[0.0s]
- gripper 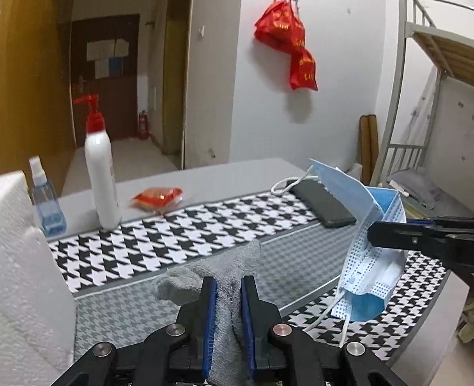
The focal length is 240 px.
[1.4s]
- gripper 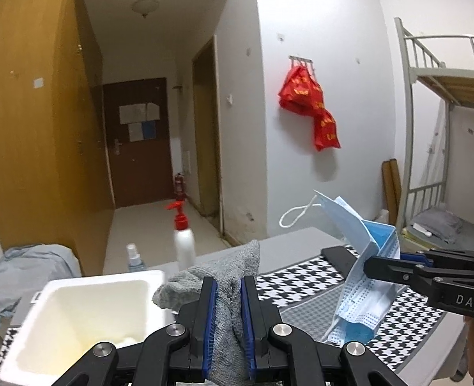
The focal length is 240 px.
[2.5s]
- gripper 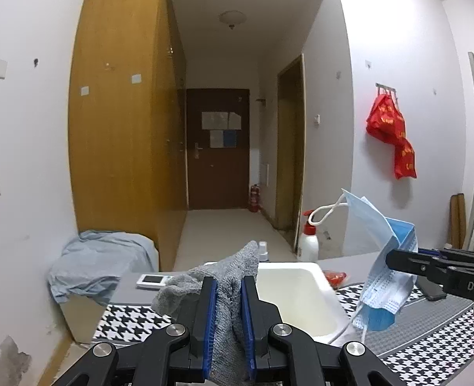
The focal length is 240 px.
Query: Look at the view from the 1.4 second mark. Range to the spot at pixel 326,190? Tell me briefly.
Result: 1780mm or so.
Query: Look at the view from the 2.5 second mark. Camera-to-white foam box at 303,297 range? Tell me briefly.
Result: I'd estimate 318mm.
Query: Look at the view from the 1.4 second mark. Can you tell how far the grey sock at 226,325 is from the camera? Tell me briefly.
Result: Roughly 102mm.
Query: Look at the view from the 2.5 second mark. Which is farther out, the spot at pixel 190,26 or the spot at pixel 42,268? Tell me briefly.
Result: That's the spot at pixel 190,26.
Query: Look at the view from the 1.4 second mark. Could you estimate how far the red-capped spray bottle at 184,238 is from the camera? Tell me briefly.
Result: Its depth is about 433mm.
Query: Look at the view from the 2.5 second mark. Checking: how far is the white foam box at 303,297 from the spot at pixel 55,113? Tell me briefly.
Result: I get 1546mm.
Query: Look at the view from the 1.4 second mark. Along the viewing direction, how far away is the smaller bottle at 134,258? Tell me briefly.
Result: The camera is 425mm from the smaller bottle at 134,258.
